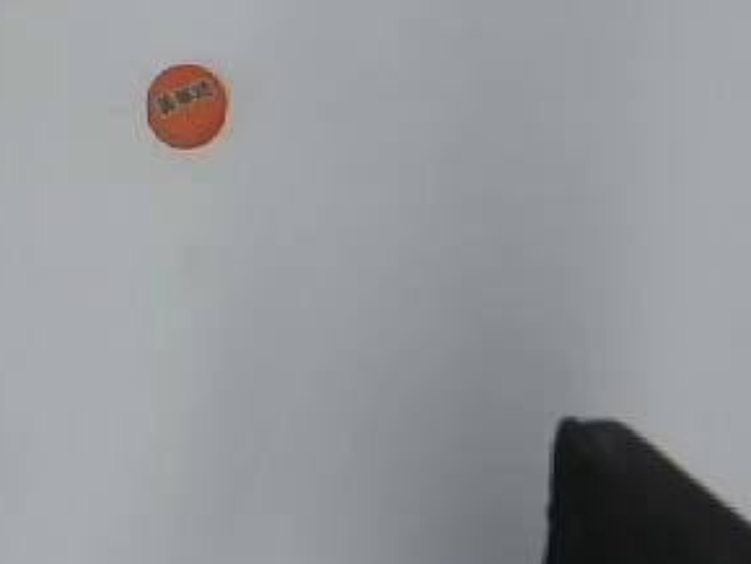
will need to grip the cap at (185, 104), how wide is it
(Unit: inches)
About 1.1 in
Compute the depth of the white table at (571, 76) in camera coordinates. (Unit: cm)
About 47.6 cm
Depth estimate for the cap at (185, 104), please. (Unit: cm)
About 45.8 cm
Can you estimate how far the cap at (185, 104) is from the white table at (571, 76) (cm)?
About 14.5 cm
